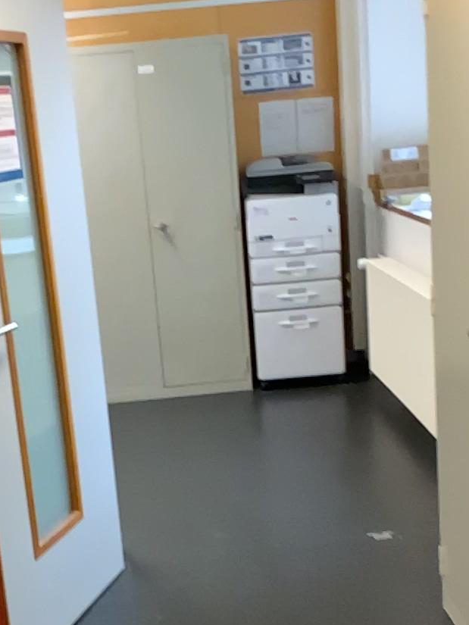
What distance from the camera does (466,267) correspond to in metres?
3.07

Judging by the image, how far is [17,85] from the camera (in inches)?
139

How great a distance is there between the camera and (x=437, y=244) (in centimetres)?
314

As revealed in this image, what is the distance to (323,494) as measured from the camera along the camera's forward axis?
16.0 feet

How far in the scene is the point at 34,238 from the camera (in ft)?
12.1

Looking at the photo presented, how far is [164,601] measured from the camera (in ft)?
12.5
